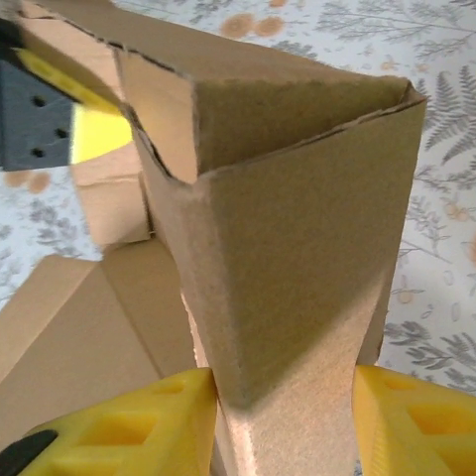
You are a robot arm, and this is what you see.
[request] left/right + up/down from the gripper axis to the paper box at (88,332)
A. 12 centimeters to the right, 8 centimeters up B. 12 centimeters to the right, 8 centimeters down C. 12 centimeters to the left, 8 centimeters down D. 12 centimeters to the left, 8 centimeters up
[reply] C
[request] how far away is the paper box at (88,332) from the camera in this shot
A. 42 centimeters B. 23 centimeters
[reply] B
